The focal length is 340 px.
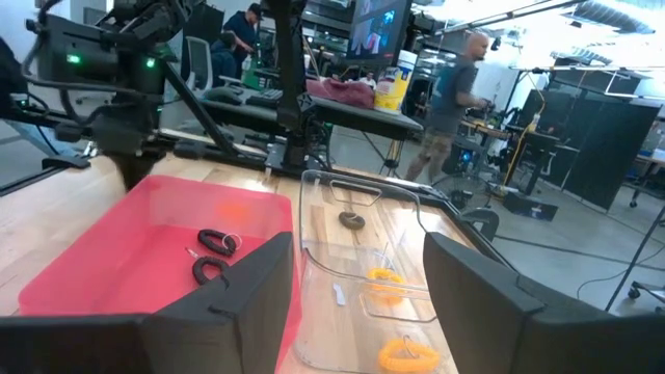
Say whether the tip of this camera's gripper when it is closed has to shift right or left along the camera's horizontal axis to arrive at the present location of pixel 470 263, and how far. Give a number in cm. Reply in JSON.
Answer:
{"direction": "right", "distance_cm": 2.3}

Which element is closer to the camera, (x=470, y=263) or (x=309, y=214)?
(x=470, y=263)

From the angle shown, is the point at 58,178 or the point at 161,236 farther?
the point at 58,178

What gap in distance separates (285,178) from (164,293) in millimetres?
427

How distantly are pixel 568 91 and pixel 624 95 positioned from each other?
61.6 cm

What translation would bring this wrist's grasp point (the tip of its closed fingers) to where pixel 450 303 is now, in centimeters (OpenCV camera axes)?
(2.0, 1.2, -2.1)

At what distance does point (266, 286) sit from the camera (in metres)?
0.074

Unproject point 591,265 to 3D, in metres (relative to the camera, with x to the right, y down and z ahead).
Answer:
(2.438, 0.722, 3.135)

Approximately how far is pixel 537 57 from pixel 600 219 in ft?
7.648

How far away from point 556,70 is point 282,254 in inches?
220.07

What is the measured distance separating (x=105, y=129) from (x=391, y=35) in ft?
3.049

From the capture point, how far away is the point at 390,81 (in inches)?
48.38

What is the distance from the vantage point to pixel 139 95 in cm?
41.7

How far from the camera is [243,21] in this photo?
3550 millimetres

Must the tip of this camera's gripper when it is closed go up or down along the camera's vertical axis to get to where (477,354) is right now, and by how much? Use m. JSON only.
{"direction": "down", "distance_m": 0.019}

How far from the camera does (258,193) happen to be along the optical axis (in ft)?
1.503

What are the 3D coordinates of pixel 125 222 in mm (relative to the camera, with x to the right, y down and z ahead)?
(-227, 38, 367)

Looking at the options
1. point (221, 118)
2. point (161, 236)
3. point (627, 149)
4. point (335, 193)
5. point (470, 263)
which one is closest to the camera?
point (470, 263)

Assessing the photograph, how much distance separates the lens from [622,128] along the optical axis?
13.502 ft

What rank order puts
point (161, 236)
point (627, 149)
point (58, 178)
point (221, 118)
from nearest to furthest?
point (161, 236)
point (58, 178)
point (221, 118)
point (627, 149)

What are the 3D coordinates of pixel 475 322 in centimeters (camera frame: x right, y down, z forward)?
(3.3, 3.1, 7.7)

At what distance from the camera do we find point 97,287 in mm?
309

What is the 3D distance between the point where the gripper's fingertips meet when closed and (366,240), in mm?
456

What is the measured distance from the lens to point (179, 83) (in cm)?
67.0

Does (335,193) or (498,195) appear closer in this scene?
(335,193)

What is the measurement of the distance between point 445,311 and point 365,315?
0.313 metres

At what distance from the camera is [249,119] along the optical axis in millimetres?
1078
